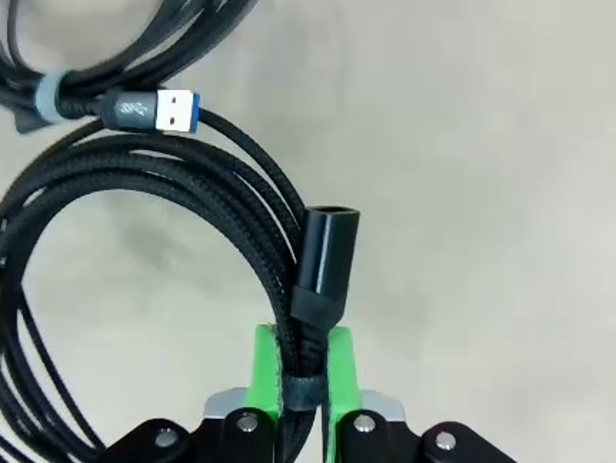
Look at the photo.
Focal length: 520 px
### For my depth test, please say which of the spot at (345,377) and the spot at (536,115) is the farther object.
It's the spot at (536,115).

### How far away from the viewer does the spot at (545,27) sit?
It's 21.6 cm away.

### If you stretched a string from the spot at (55,69) straight to the spot at (123,233), how long would it be?
Roughly 9.1 cm in a straight line.

### Tell me how far into the scene the spot at (55,69) sits, measured from the camera.
Looks like 22.6 cm.

### Measure how far the spot at (536,115) and the spot at (526,277) are from each other.
About 8.4 cm apart.

### Less than 11 cm between the lens and the spot at (402,263)?
no

